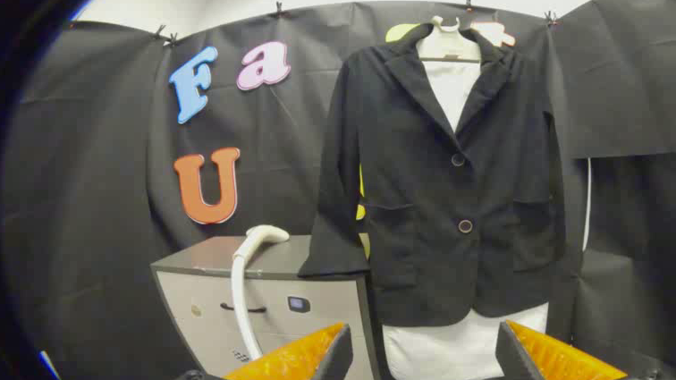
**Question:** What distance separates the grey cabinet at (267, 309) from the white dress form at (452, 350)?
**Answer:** 0.359 m

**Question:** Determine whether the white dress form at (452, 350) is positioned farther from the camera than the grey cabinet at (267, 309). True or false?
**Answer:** False

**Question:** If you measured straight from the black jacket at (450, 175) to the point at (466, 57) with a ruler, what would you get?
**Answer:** 0.293 m

